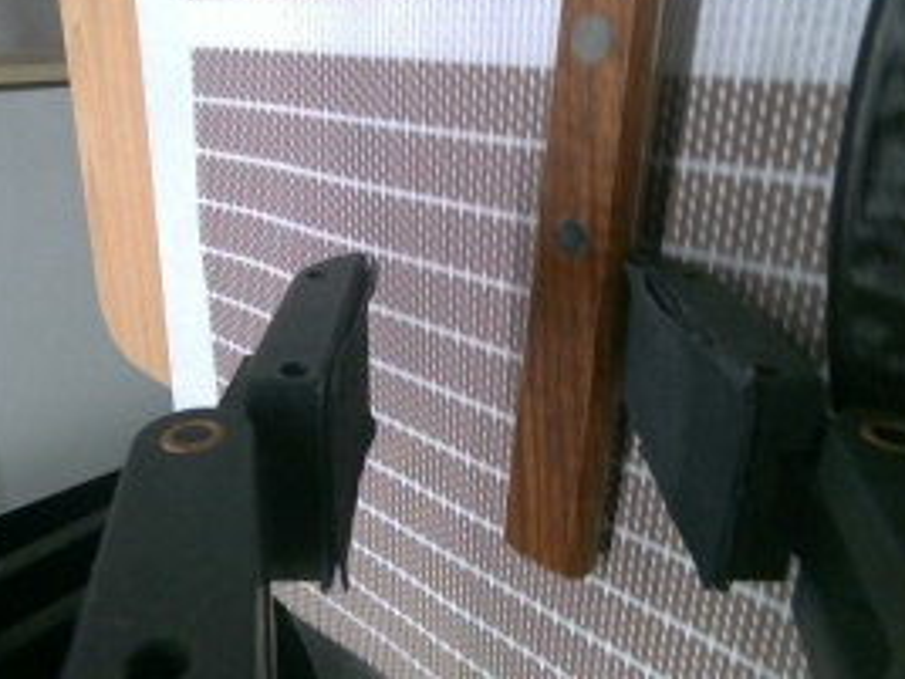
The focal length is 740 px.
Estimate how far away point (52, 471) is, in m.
1.197
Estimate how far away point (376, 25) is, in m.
0.137
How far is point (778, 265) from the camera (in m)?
0.097
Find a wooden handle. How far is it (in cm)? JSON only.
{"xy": [602, 109], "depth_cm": 8.7}
